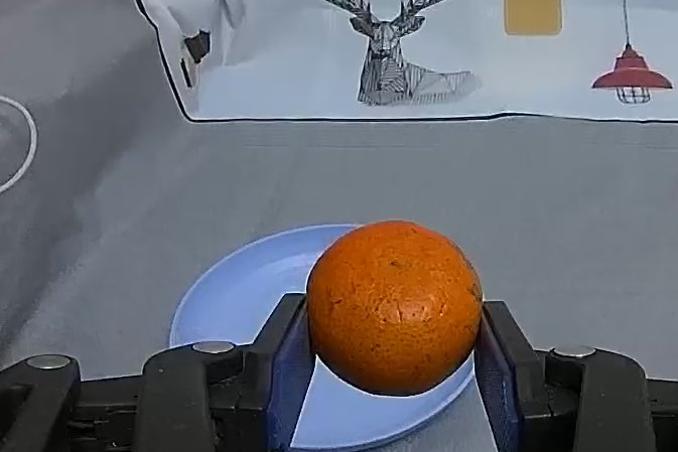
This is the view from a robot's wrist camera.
depth reading for the orange fruit at 394,298 (centimeters):
12.7
the plate depth (from camera) (centimeters):
49.3
breadth of the orange fruit at 394,298 (centimeters):
3.1
